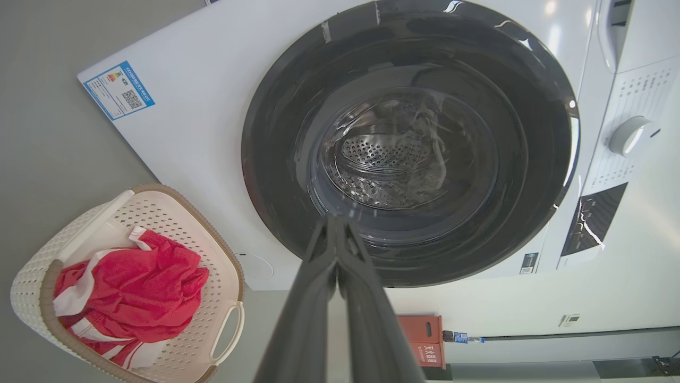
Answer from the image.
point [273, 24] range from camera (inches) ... 12
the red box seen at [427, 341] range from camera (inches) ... 52
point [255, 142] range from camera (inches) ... 15
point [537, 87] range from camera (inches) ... 11
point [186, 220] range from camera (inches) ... 17
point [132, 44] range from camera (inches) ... 14
